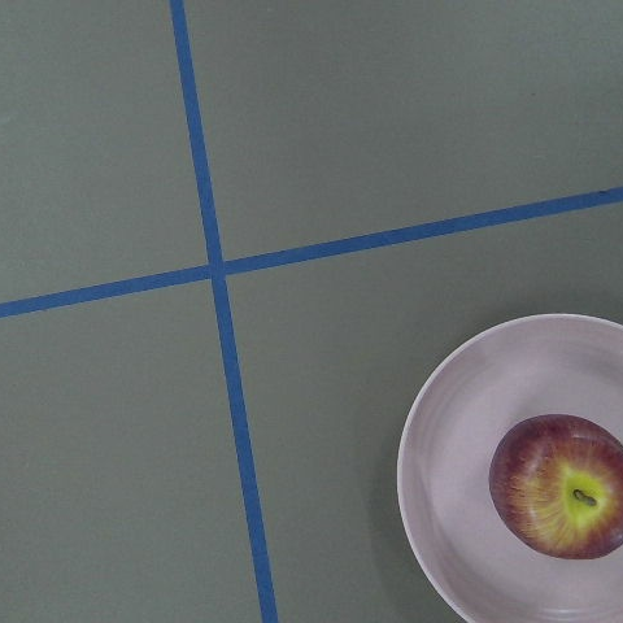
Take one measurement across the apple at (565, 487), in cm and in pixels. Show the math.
True span ≈ 7.4 cm
Edges: (535, 549), (597, 426)
Apparent span = √((597 − 535)² + (549 − 426)²) = 138 px
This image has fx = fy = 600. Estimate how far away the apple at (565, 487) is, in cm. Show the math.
Depth = focal length × true span ÷ apparent span = 600 × 7.4 ÷ 138 = 32.2 cm
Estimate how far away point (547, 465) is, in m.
0.32
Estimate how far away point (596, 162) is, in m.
0.41
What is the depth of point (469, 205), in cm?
41.3
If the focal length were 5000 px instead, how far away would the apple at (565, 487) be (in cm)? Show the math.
Depth = focal length × true span ÷ apparent span = 5000 × 7.4 ÷ 138 = 268.1 cm
